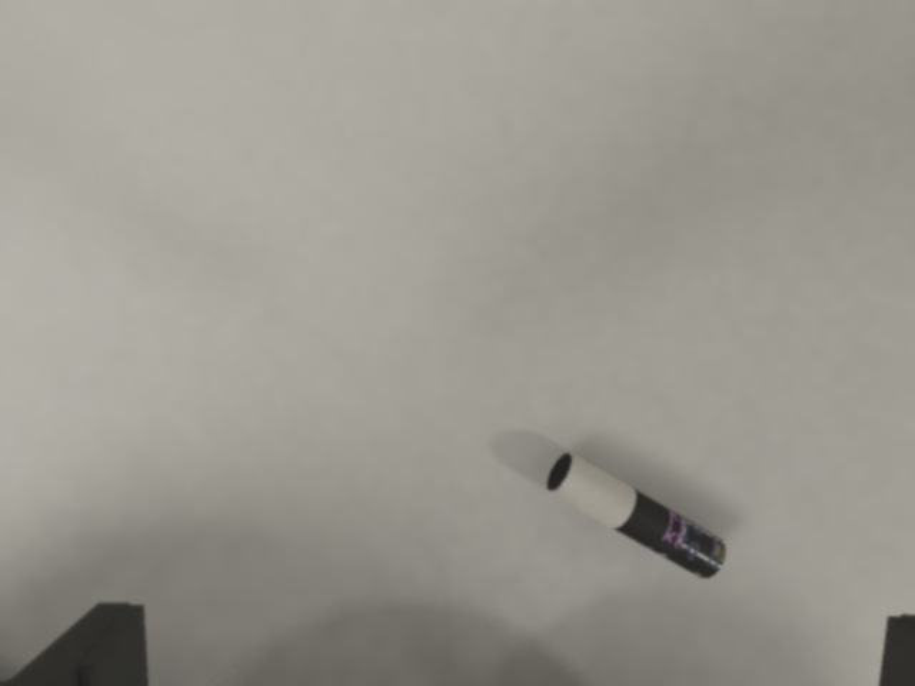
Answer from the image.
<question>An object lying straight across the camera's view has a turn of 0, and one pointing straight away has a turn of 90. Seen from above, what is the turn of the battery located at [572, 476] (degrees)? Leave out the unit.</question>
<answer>32</answer>
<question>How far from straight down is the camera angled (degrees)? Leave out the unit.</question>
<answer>16</answer>
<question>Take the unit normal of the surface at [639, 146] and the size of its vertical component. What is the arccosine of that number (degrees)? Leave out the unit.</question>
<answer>0</answer>
